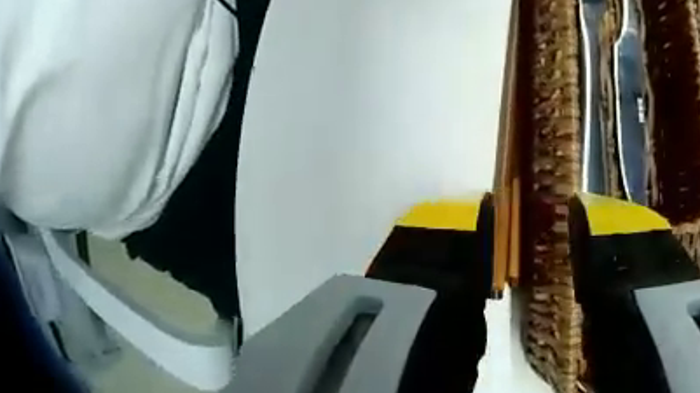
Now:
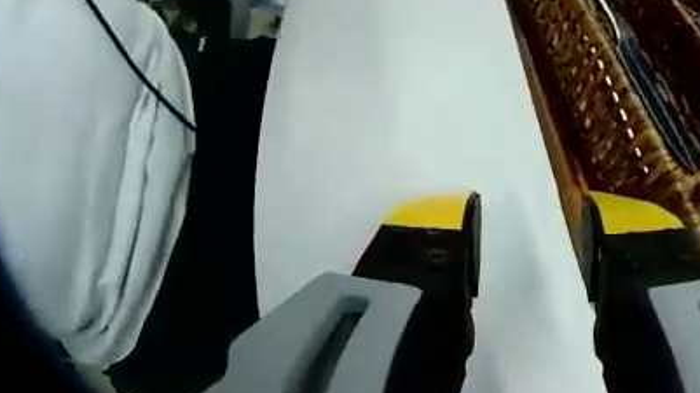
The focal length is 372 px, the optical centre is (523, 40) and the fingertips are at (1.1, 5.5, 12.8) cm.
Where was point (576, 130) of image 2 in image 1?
[531, 136]
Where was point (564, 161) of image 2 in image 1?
[506, 181]
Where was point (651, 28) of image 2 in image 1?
[663, 32]
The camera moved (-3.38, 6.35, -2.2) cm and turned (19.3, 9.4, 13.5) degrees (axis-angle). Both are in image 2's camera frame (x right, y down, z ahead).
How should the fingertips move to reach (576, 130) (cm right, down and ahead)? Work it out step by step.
In image 1: (531, 136)
Lens distortion: small
Without the rotation = (531, 136) rotated by (-19.3, -9.4, -13.5) degrees = (509, 291)
Parallax in y = 291 - 130 = 161 px
Pixels from centre = 291 - 40 = 251 px
Depth = (focal length * move down - pixels from centre * move ahead) / parallax = (372 * 6.35 - 251 * (-2.2)) / 161 = (2362.2 - (-552.2)) / 161 = 2914.4 / 161 = 18.1 cm
Right of the camera ≈ 2.7 cm
Down from the camera ≈ 4.5 cm
From the fingertips = (right, down, depth) - fingertips = (2.7, 4.5, 18.1) - (1.1, 5.5, 12.8) = (1.6, -1.0, 5.3) cm
Between the fingers? no
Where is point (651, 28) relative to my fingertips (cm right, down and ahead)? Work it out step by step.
In image 1: (663, 32)
Lens distortion: small
Without the rotation = (663, 32) rotated by (-19.3, -9.4, -13.5) degrees = (610, 132)
Parallax in y = 132 - 28 = 104 px
Pixels from centre = 132 - 40 = 92 px
Depth = (focal length * move down - pixels from centre * move ahead) / parallax = (372 * 6.35 - 92 * (-2.2)) / 104 = (2362.2 - (-202.4)) / 104 = 2564.6 / 104 = 24.7 cm
Right of the camera ≈ 8.9 cm
Down from the camera ≈ -0.8 cm
From the fingertips = (right, down, depth) - fingertips = (8.9, -0.8, 24.7) - (1.1, 5.5, 12.8) = (7.8, -6.3, 11.9) cm
Between the fingers? no
